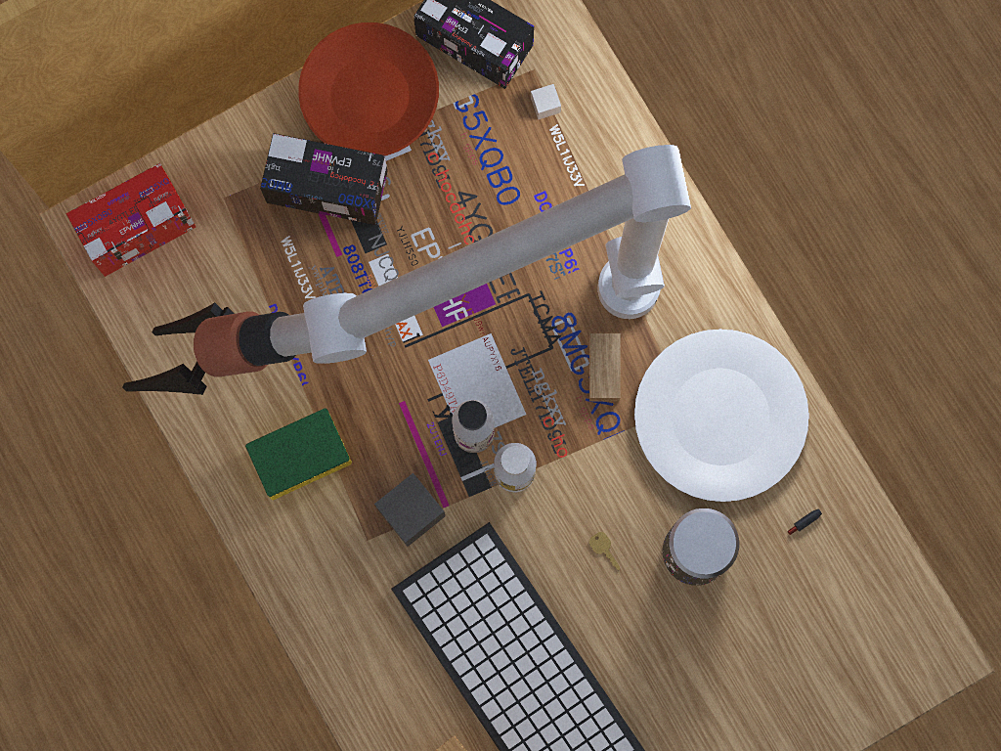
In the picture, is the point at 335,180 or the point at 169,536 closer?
the point at 335,180

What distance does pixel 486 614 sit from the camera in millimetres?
2396

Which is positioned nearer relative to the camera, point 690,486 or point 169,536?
point 690,486

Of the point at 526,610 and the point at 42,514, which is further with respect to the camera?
the point at 42,514

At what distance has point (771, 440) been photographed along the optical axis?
2437 mm

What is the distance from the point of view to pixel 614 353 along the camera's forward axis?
243.5 centimetres

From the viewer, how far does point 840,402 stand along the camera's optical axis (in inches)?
133.52

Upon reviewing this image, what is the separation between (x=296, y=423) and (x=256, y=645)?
39.35 inches

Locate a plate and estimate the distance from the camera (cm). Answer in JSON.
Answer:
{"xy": [721, 415], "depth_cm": 244.5}

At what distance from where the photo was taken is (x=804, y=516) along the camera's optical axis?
2423 millimetres

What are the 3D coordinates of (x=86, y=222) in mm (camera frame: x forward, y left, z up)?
(2405, 452, 167)

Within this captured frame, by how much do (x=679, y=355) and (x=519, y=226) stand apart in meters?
0.451

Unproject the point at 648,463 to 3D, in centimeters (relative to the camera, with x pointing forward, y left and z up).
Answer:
(244.0, -16.4, -9.7)

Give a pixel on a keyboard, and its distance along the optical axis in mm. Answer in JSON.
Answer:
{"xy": [509, 652], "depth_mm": 2389}

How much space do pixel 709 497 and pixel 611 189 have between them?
1.720 feet

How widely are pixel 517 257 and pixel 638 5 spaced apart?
1538mm

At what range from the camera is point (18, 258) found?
343.1 centimetres

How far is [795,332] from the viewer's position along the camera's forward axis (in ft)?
11.186

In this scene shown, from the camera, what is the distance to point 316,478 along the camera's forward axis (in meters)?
2.422
